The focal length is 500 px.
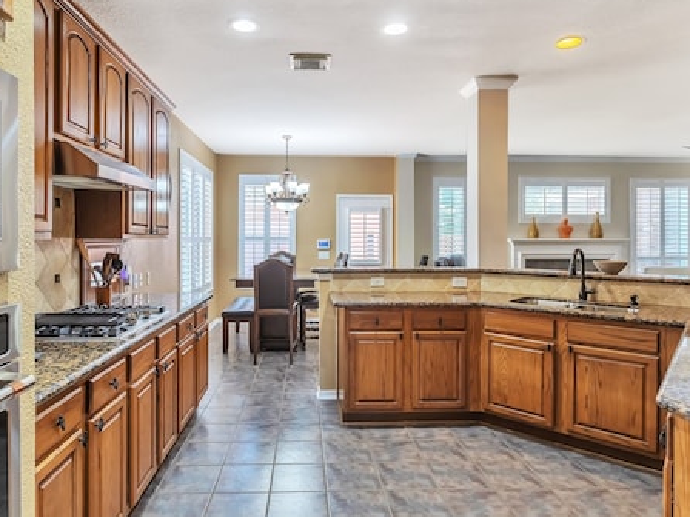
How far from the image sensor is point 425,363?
11.8 feet

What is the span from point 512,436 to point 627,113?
376cm

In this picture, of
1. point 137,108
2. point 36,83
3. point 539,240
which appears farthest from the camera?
point 539,240

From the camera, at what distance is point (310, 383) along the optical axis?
4.56 meters

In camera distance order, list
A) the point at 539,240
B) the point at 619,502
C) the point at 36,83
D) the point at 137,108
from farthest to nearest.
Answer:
the point at 539,240
the point at 137,108
the point at 619,502
the point at 36,83

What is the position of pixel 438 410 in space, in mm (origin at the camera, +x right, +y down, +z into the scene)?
(648, 1063, 3597)

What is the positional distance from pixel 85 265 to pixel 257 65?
186 centimetres

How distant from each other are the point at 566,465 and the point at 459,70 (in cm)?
279

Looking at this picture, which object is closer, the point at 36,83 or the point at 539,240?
the point at 36,83

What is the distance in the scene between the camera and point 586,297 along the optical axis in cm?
357

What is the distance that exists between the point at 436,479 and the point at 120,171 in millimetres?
2344

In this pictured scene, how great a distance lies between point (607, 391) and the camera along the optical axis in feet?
10.0

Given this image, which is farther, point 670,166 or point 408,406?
point 670,166

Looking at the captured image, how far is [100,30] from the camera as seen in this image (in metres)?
2.81

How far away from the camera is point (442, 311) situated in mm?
3564

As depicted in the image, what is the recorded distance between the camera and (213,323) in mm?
7199

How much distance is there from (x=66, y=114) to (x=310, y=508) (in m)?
2.23

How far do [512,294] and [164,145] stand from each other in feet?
9.86

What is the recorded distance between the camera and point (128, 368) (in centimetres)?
213

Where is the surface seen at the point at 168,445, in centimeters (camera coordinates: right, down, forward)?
(-99, 105, 280)

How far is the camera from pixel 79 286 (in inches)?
120

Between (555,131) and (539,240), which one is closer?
(555,131)

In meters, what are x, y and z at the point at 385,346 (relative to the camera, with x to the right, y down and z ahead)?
(0.28, 0.62, 3.56)
